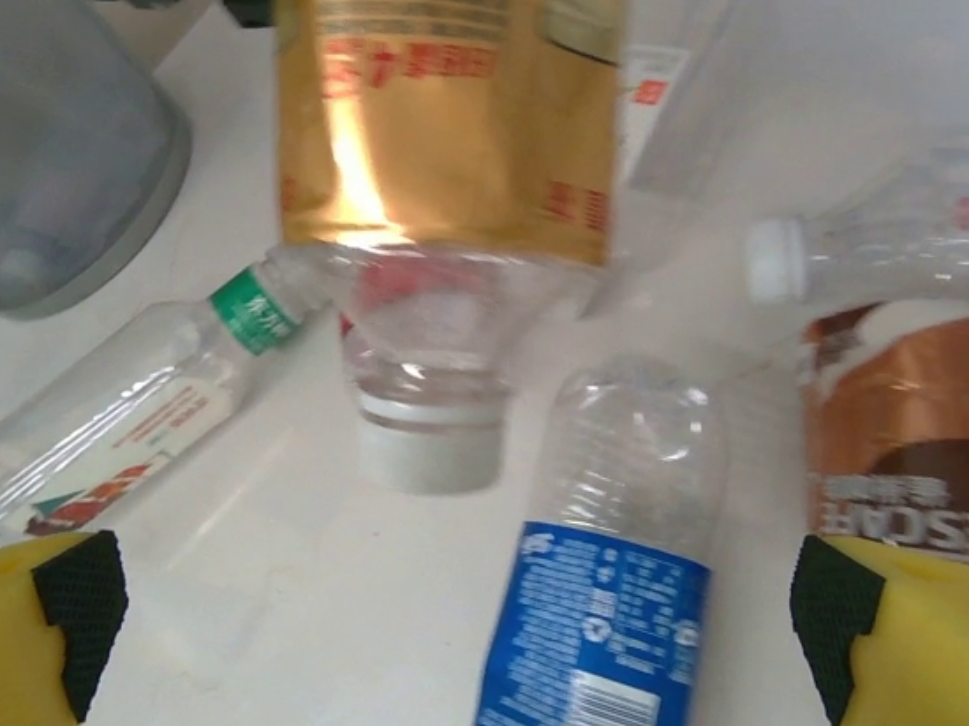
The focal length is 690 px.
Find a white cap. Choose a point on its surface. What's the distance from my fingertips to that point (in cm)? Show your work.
Where the fingertips would meet: at (459, 569), depth ~ 9.4 cm
White cap: at (776, 244), depth ~ 24.7 cm
Forward = object depth - fingertip depth = 24.7 - 9.4 = 15.3 cm
Right of the fingertips ~ 11.6 cm
Down from the fingertips ~ -6.2 cm
Total distance = sqrt(forward**2 + right**2 + down**2) = sqrt(15.3**2 + 11.6**2 + (-6.2)**2) = 20.2 cm
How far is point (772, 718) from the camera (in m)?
0.22
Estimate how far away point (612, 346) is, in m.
0.31
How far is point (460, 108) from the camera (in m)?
0.11
